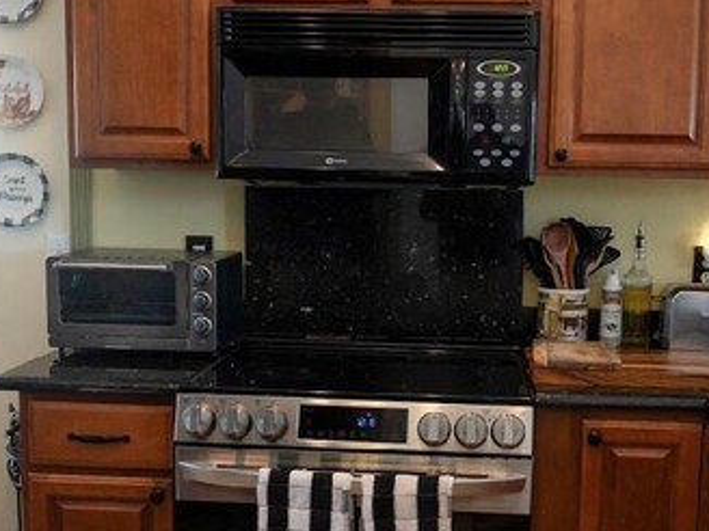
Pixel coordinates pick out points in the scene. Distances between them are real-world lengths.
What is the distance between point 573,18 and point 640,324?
0.83 m

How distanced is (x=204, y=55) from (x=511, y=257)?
0.97 m

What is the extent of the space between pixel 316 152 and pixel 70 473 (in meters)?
0.95

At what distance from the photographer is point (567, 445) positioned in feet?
7.08

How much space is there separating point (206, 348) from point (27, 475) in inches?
19.9

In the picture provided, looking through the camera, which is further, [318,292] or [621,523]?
[318,292]

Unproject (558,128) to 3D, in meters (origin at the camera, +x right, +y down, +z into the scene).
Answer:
(0.50, -0.33, 2.40)

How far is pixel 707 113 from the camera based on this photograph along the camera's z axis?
2.36 metres

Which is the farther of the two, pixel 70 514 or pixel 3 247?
pixel 3 247

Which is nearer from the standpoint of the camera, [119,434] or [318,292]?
[119,434]

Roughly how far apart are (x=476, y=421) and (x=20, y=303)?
4.87 feet

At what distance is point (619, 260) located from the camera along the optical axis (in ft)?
8.89

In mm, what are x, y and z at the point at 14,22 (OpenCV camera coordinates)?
(-943, -674, 2845)

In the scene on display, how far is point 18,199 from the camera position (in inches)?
114

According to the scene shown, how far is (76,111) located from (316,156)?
0.63 meters

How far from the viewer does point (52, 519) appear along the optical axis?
231 centimetres

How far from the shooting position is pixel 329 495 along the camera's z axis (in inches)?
82.5

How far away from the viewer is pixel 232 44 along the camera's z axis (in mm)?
2378

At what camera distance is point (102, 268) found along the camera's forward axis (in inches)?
97.3

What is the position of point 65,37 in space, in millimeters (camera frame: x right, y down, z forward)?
(-739, -584, 2620)

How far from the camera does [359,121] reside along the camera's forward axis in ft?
7.85
